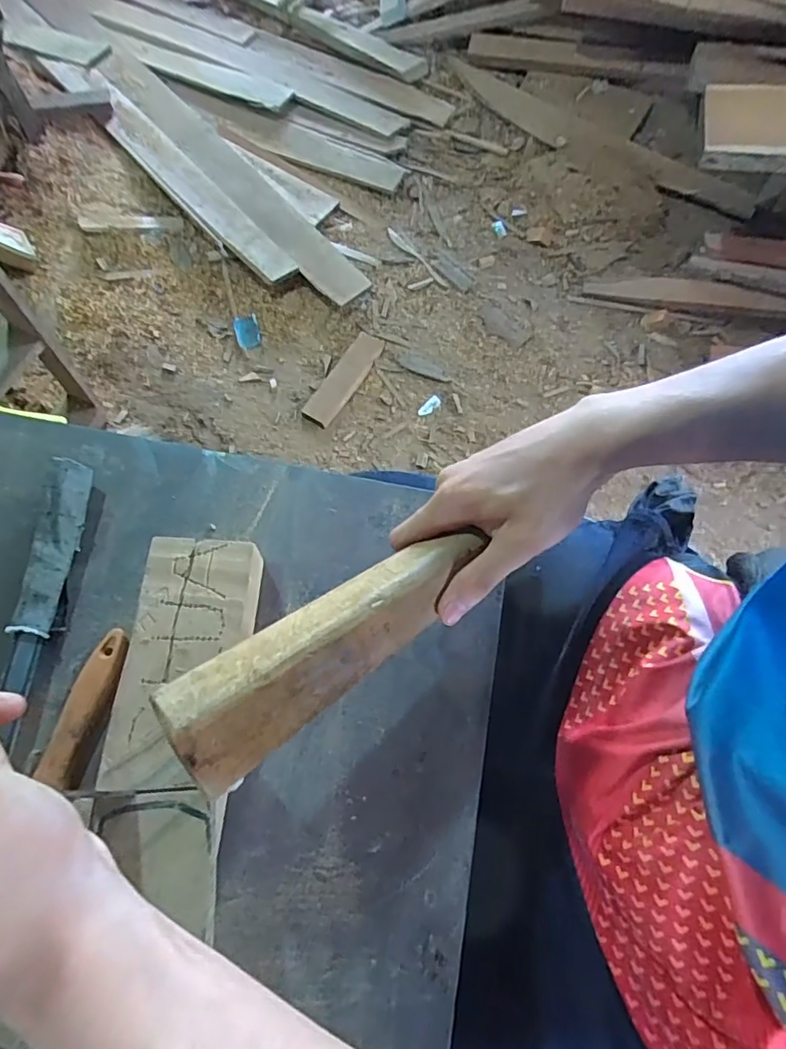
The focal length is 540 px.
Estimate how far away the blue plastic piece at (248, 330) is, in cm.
149.5
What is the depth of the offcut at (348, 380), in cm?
141.1
